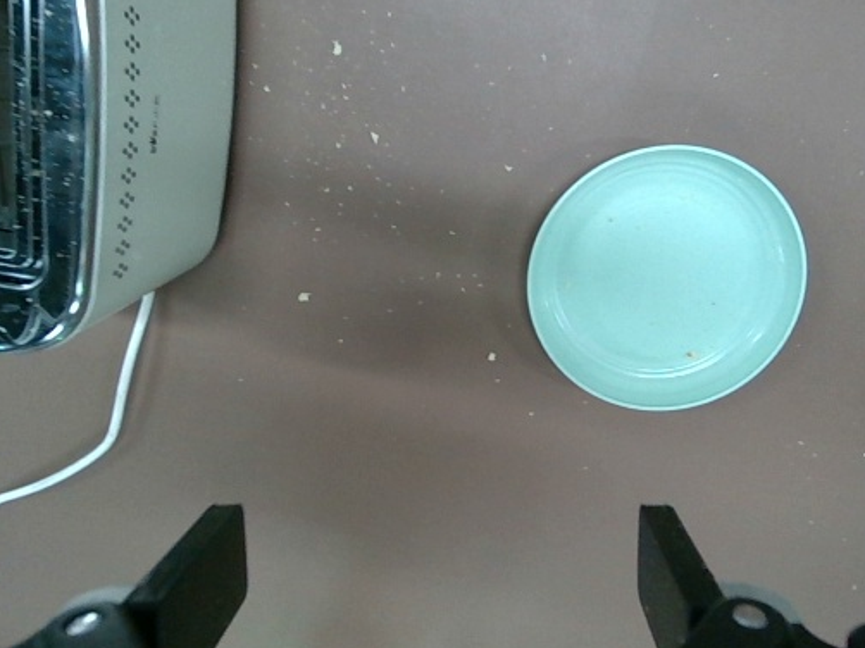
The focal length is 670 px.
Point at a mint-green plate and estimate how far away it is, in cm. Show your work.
Pixel: (665, 274)
Edge pixels: (528, 277), (805, 277)
Span in the image = 805 − 528 = 277 px
Real span ≈ 19.8 cm
Distance from the camera = focal length × real span ÷ span in the image = 670 × 19.8 ÷ 277 = 47.9 cm
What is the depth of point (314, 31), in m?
0.46
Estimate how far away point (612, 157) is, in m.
0.48
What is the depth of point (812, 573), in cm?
56.4
